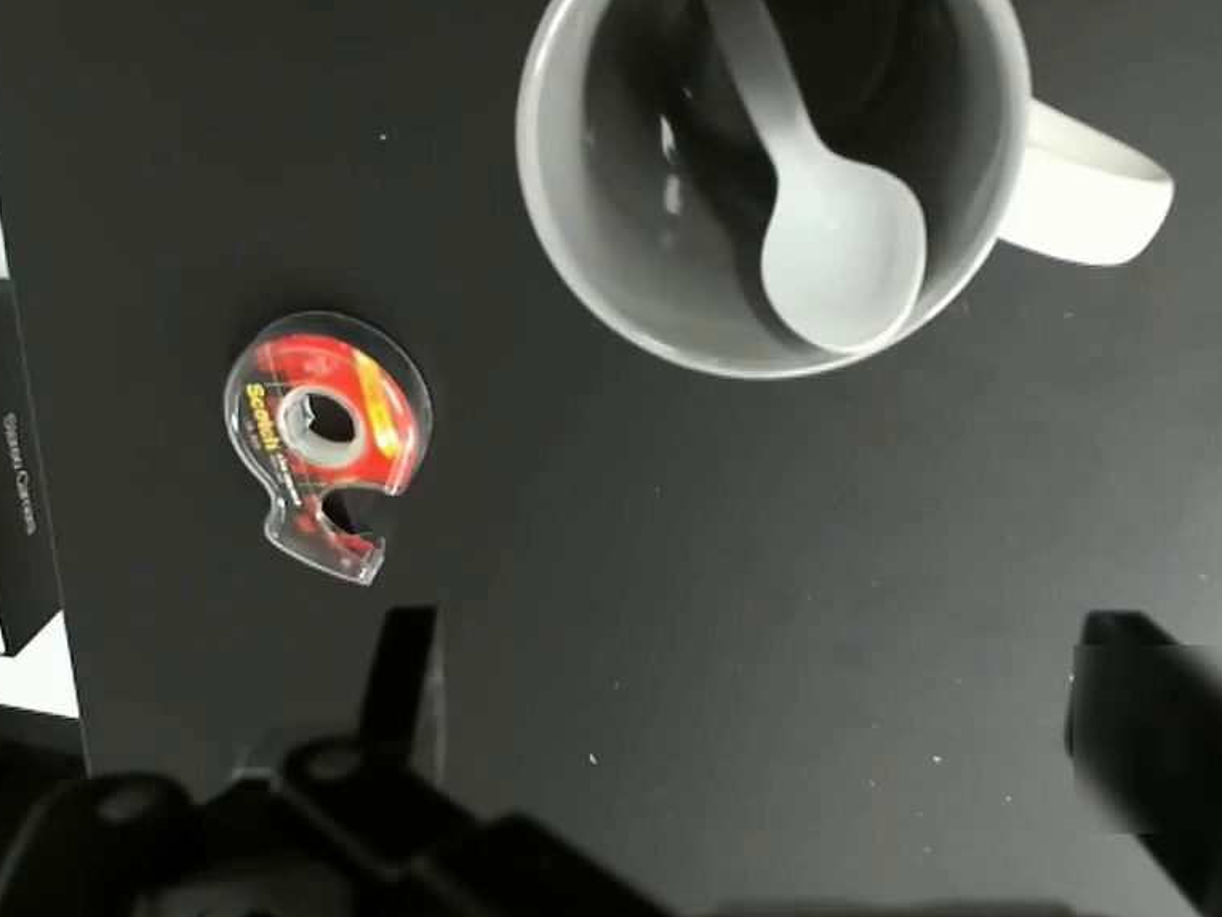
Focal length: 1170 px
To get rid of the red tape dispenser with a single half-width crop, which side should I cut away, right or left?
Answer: left
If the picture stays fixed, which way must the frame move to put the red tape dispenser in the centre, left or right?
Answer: left
